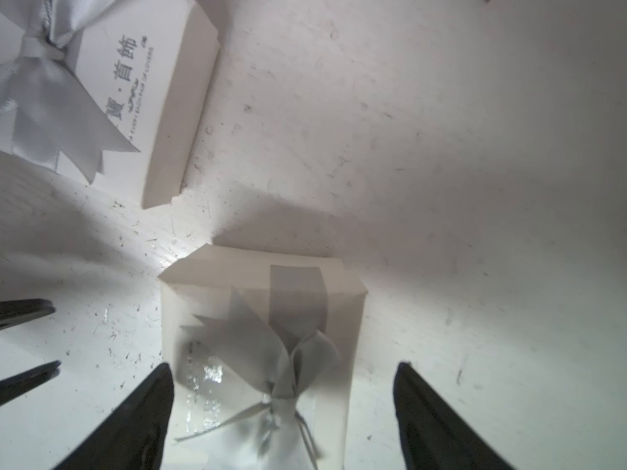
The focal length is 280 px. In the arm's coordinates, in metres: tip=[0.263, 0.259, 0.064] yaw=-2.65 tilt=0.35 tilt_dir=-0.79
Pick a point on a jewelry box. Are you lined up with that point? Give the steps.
Jewelry box: at (263, 291)
Where the gripper would land: (285, 377)
Offset right in the picture ≈ -0.008 m
Offset up in the picture ≈ 0.027 m
Picture right, in the arm's axes = (cos(yaw), sin(yaw)) = (cos(-2.65), sin(-2.65)) = (-0.882, -0.472)
Picture up, in the arm's axes = (-sin(yaw), cos(yaw)) = (0.472, -0.882)
Move = offset right · picture right + offset up · picture up = -0.008 · (-0.882, -0.472) + 0.027 · (0.472, -0.882) = (0.020, -0.020) m
New position = tip + move = (0.263, 0.259) + (0.020, -0.020) = (0.283, 0.239) m
Distance to move = √(0.020² + (-0.020)²) = 0.028 m
Lined up (within 0.02 m)? 0.028 ≥ 0.02, so no
